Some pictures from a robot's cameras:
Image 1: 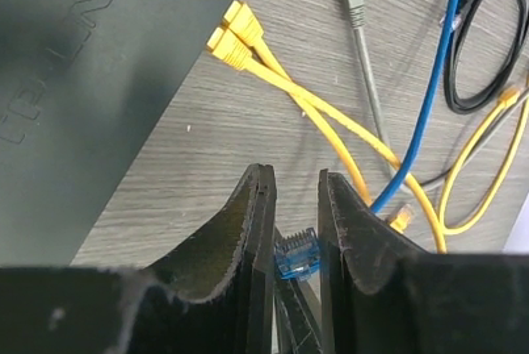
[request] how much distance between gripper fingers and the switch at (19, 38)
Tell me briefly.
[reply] 0.097 metres in a straight line.
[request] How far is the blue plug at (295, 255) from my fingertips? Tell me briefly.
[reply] 0.020 metres in a straight line.
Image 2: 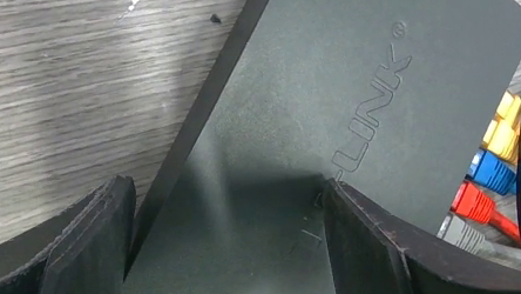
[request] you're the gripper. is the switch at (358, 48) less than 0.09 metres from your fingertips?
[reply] Yep.
